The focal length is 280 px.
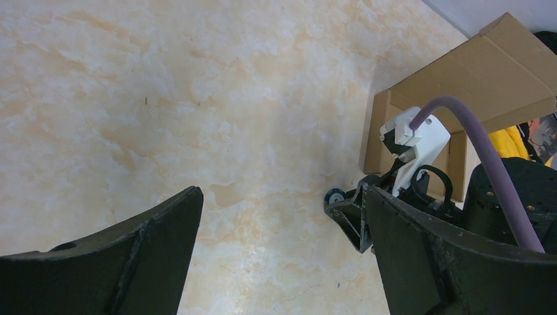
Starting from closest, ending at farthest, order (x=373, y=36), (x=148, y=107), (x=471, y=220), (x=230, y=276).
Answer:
(x=471, y=220) < (x=148, y=107) < (x=230, y=276) < (x=373, y=36)

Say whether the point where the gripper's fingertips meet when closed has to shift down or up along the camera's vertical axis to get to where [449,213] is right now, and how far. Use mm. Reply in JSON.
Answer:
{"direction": "down", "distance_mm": 32}

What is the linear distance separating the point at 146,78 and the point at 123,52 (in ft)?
0.11

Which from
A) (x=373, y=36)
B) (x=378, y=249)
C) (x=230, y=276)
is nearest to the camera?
(x=378, y=249)

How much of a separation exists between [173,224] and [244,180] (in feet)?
0.76

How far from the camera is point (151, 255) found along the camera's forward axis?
9.3 centimetres

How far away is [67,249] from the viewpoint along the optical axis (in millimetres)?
72

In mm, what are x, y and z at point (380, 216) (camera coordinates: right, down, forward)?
(44, 26, 127)

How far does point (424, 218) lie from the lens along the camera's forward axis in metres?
0.10

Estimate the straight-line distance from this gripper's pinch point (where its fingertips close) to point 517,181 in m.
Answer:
0.16

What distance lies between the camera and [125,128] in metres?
0.29

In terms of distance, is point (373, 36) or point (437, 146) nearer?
point (437, 146)

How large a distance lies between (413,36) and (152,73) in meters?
0.46

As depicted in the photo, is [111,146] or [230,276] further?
[230,276]

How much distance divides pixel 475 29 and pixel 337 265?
599mm

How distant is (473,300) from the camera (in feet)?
0.21

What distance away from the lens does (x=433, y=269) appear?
0.08 metres

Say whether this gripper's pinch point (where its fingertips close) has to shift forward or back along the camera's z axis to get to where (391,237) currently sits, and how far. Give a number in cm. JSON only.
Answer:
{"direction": "back", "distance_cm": 3.6}

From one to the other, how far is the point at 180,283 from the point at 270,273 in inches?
9.62

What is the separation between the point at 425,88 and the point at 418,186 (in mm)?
199

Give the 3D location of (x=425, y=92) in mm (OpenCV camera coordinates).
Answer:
(213, -98, 423)

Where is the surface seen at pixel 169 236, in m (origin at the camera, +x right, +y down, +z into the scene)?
(-0.043, 0.030, 0.106)

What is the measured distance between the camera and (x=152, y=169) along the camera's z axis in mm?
297

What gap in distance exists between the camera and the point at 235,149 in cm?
34.1

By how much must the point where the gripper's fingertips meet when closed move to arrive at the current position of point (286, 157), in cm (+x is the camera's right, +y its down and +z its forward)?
(0.4, -1.9, 22.2)

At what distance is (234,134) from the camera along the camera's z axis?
1.124ft

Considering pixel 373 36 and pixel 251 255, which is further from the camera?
pixel 373 36
